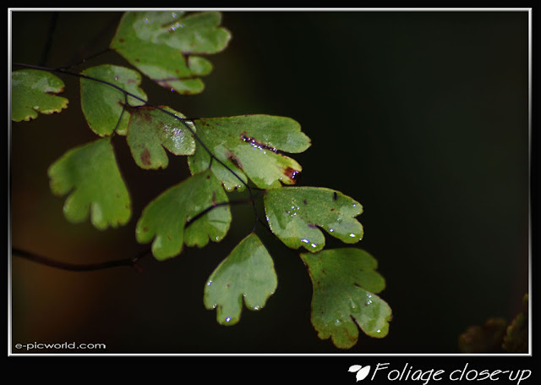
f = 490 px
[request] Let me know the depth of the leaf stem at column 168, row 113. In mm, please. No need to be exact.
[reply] 73 millimeters
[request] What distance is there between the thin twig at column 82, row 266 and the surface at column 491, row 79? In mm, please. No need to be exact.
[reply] 77 millimeters
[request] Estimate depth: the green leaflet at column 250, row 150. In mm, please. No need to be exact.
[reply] 72 millimeters
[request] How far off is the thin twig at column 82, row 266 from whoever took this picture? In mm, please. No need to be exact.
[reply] 82 millimeters
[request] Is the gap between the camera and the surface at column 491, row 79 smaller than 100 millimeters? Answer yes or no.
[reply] yes
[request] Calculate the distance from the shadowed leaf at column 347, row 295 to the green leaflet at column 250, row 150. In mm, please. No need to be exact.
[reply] 27 millimeters
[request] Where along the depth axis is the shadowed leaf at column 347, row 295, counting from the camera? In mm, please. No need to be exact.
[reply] 75 millimeters
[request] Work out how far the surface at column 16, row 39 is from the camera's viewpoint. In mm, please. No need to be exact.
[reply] 79 millimeters
